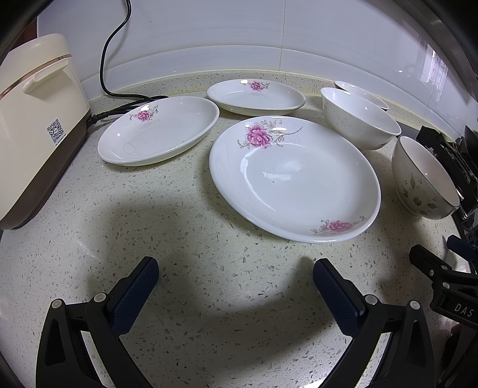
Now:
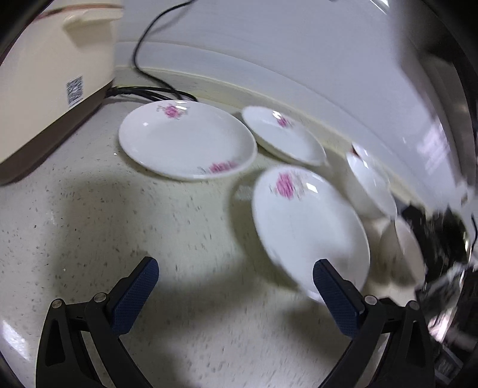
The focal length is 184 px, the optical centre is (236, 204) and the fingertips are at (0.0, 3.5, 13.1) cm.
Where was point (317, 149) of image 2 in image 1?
[295, 96]
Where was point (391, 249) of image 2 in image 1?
[406, 173]
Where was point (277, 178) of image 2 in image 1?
[245, 131]
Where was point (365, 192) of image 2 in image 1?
[353, 117]
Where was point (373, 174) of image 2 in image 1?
[360, 99]
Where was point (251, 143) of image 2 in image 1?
[214, 110]
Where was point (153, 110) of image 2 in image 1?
[126, 120]
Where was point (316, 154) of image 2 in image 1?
[294, 101]
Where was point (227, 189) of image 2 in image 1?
[198, 158]
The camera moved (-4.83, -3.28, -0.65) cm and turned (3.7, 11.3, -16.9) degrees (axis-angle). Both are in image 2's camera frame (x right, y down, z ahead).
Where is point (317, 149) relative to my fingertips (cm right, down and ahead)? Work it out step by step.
In image 1: (295, 96)
Lens distortion: too large to triangulate
Depth ≈ 28.4 cm
Right of the camera ≈ 13.9 cm
Down from the camera ≈ -9.4 cm
From the fingertips = (right, down, depth) - fingertips = (13.9, -9.4, 28.4) - (0.0, 3.5, 13.1) = (13.9, -12.9, 15.3) cm
Would the fingertips close on that exact spot? no
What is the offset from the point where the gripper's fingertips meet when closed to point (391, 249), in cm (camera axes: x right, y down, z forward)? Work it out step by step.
In image 1: (406, 173)
Lens distortion: too large to triangulate
Depth ≈ 15.5 cm
Right of the camera ≈ 18.5 cm
Down from the camera ≈ 5.4 cm
From the fingertips = (right, down, depth) - fingertips = (18.5, 5.4, 15.5) - (0.0, 3.5, 13.1) = (18.5, 1.9, 2.4) cm
Would the fingertips close on that exact spot? no
